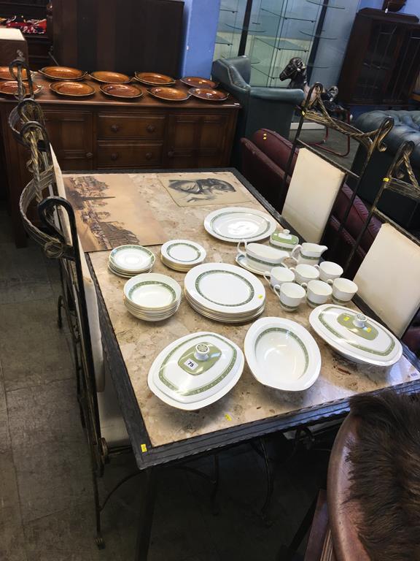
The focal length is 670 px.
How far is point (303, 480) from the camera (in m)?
2.302
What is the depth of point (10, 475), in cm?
216.3
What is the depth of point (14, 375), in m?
2.490
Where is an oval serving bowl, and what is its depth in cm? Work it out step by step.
Pixel: (282, 354)
Endpoints: (250, 327), (314, 382)
Apparent size = √((314 − 250)² + (382 − 327)²) = 84 px
Physical size ≈ 23.5 cm
Depth = focal length × physical size ÷ apparent size = 670 × 23.5 ÷ 84 = 187.4 cm
